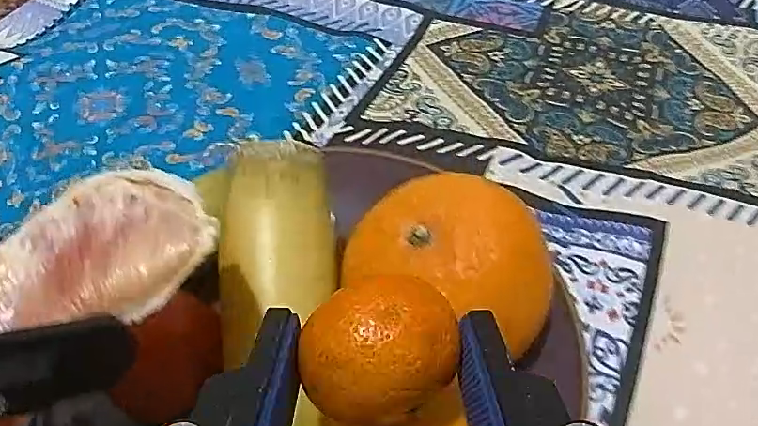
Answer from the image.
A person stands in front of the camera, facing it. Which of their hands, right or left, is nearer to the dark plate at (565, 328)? left
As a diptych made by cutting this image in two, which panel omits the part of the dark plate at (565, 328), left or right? left
